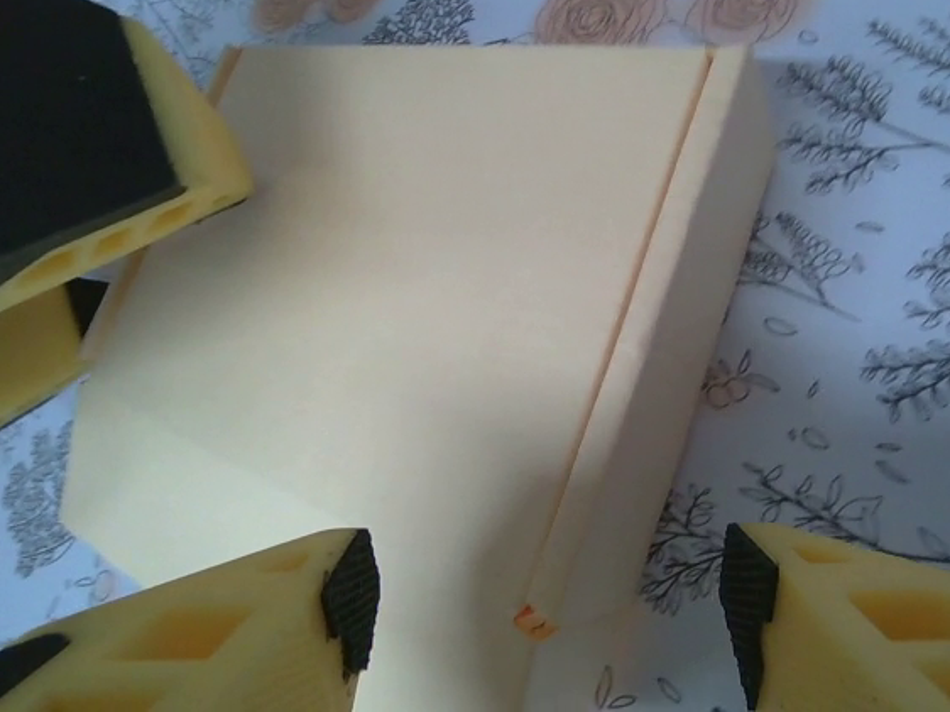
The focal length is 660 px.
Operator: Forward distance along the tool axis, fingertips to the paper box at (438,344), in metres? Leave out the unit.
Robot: 0.032
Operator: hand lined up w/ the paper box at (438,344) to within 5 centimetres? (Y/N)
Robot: Y
